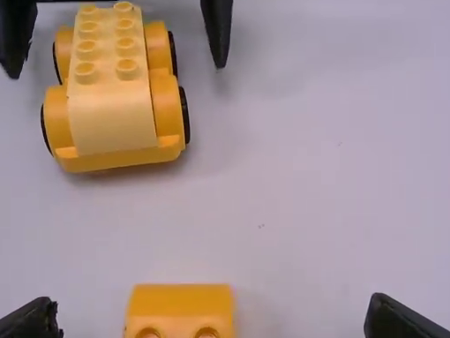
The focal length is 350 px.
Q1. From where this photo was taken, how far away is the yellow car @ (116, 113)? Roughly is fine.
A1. 13cm or so.

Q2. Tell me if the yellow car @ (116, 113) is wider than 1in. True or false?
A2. True.

